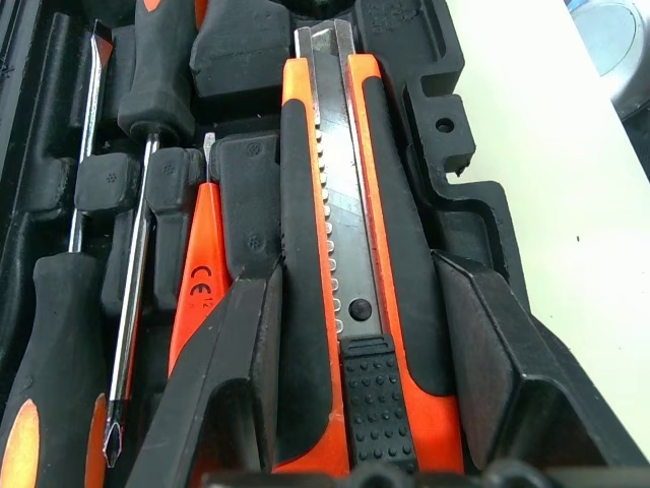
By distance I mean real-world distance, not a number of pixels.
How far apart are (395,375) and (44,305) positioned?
94 mm

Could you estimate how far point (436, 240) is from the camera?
105mm

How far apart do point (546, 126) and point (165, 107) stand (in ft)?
0.42

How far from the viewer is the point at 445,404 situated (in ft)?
0.26

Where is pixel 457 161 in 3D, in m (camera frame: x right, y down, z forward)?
(0.035, -0.023, 0.105)

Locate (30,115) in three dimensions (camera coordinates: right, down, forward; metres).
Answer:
(-0.099, -0.045, 0.133)

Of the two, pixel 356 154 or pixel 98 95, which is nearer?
pixel 356 154

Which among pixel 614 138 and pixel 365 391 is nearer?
pixel 365 391

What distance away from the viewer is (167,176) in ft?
0.38

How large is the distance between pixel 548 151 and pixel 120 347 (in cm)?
14.4

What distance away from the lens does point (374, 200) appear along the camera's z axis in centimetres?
9.5

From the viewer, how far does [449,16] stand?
0.12 meters

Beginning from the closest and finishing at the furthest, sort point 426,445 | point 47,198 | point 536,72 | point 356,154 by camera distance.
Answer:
point 426,445 < point 356,154 < point 47,198 < point 536,72

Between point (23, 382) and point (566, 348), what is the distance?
119mm

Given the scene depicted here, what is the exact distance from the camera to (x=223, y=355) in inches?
2.40

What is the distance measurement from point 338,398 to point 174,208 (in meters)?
0.07

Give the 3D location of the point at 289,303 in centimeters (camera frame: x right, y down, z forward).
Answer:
(-0.8, 1.2, 8.6)

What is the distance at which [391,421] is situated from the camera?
76 mm

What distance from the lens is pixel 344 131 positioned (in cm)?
10.5

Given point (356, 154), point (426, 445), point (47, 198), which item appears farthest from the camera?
point (47, 198)

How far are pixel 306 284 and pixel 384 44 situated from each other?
83 mm

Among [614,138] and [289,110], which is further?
[614,138]

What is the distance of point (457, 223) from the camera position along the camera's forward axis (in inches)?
4.03
